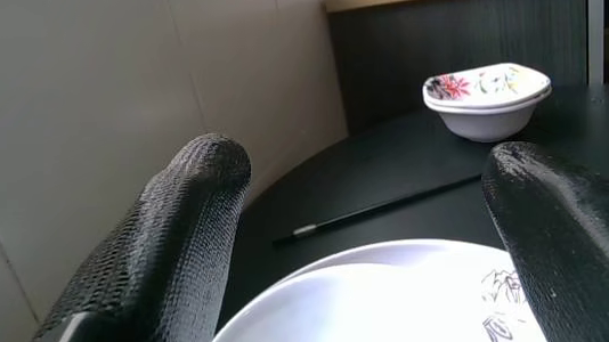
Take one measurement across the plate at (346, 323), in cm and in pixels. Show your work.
True size ≈ 12.7 cm
Endpoints: (228, 323), (481, 323)
Size in pixels = 481 − 228 = 253 px
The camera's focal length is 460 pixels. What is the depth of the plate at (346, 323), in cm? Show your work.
Depth = focal length × true size ÷ size in pixels = 460 × 12.7 ÷ 253 = 23.1 cm
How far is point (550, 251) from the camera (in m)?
0.074
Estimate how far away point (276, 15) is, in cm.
59.9
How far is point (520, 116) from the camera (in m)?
0.483
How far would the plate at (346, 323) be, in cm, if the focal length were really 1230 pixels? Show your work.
Depth = focal length × true size ÷ size in pixels = 1230 × 12.7 ÷ 253 = 61.7 cm
